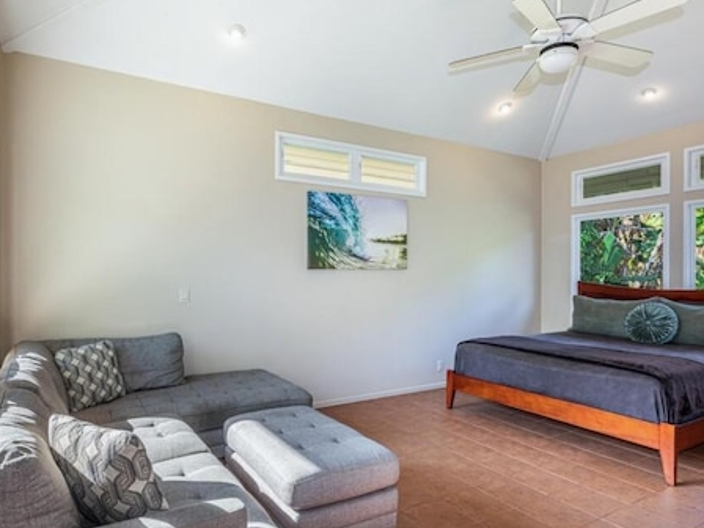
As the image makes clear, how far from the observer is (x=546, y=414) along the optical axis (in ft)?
12.2

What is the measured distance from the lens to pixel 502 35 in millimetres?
4253

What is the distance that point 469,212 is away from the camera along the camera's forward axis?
5.60 m

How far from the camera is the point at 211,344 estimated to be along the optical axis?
3905mm

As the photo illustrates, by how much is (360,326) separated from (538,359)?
170cm

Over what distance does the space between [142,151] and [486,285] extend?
13.5ft

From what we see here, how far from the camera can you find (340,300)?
4606 millimetres

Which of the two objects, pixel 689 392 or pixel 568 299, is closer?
pixel 689 392

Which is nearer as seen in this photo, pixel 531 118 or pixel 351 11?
pixel 351 11

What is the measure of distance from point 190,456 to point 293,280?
2.33 meters

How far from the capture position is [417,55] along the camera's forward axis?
4205 millimetres

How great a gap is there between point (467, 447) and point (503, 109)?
3607 millimetres

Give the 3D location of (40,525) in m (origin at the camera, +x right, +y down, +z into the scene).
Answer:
(-0.82, 0.69, 1.15)

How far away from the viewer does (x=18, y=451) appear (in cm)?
118

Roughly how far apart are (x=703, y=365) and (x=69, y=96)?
504 centimetres

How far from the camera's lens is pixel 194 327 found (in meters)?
3.84

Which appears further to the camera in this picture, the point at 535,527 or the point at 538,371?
the point at 538,371

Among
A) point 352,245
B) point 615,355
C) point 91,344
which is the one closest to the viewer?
point 91,344

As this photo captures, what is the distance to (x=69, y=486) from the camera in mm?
1356

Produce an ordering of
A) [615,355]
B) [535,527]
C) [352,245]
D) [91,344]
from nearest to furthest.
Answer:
[535,527] < [91,344] < [615,355] < [352,245]

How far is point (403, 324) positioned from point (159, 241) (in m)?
2.66

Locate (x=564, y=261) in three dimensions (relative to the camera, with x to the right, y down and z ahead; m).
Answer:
(2.75, -0.02, 6.09)

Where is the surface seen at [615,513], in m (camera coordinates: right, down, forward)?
(1.47, 1.40, 2.60)
